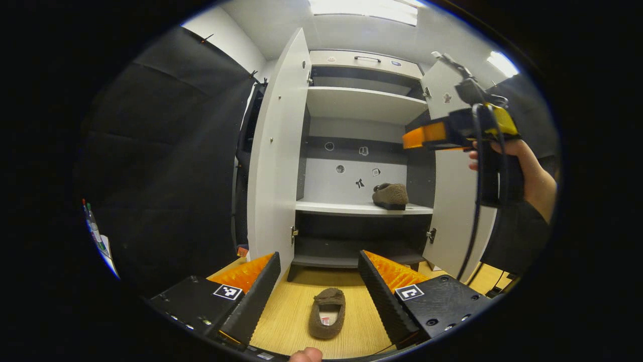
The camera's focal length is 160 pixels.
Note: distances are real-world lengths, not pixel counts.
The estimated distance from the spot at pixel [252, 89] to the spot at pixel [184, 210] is 1168 millimetres.
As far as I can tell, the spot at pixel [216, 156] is 822 millimetres from the camera.
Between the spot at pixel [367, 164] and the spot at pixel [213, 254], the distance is 1107 millimetres.
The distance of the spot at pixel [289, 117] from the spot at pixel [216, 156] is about 754 millimetres.
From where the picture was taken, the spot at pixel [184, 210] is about 607 millimetres away.
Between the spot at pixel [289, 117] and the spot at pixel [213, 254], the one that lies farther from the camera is the spot at pixel [213, 254].
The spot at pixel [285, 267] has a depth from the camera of 341 millimetres.
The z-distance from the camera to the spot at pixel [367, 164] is 725 millimetres.
